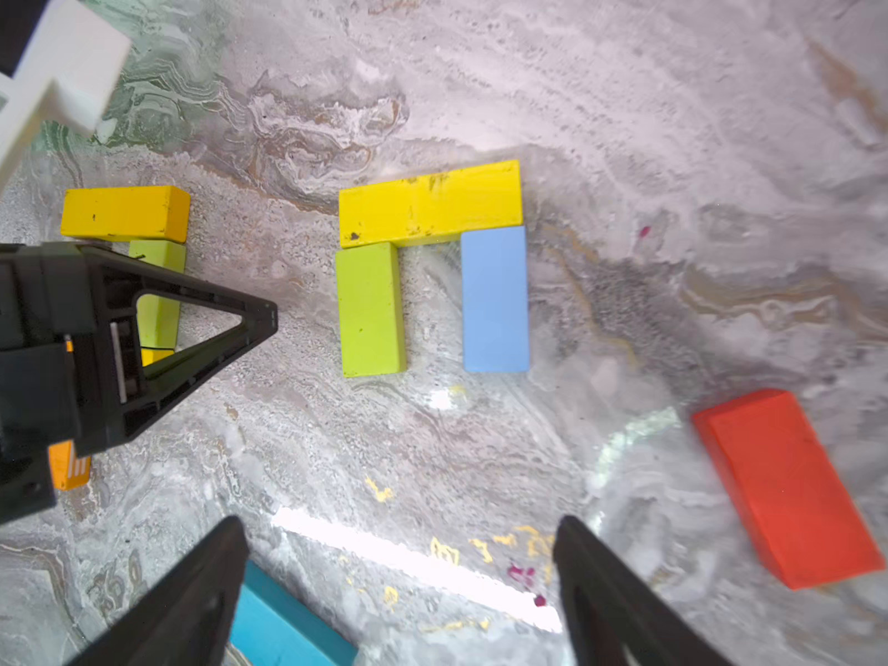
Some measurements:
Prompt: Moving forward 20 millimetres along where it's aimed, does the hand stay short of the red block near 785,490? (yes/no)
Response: yes

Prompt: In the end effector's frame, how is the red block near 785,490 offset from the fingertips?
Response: right 141 millimetres, down 23 millimetres and forward 35 millimetres

